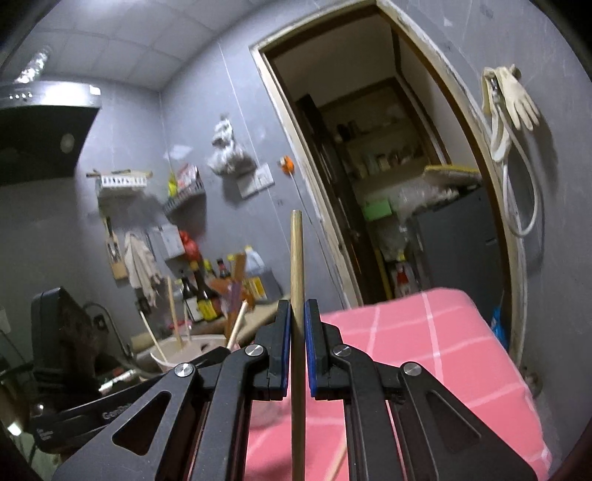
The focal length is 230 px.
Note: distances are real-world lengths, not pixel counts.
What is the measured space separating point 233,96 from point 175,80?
662mm

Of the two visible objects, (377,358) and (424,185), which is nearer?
(377,358)

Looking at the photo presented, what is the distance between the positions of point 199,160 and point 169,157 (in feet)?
0.992

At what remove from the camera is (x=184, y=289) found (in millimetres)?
967

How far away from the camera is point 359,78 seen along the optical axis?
1.660 m

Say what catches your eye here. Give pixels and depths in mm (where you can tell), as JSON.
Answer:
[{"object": "hose", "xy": [535, 194]}, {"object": "thick brown chopstick", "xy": [296, 259], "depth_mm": 134}]

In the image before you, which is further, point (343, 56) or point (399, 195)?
point (343, 56)

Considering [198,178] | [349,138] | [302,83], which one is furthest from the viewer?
[349,138]

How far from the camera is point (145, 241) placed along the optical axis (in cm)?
94.4

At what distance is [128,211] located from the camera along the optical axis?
0.890 metres

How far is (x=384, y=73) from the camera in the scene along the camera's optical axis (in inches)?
60.90

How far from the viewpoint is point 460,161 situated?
3.965ft

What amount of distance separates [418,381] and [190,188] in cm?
112.1

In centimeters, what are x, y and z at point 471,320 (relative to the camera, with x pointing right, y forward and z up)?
(28.5, 26.7, -11.7)

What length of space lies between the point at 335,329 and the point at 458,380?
23.3cm

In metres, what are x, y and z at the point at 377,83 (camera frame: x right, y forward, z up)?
(0.803, 1.651, 1.562)

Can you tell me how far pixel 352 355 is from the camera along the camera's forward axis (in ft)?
0.245

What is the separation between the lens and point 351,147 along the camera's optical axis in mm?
1970
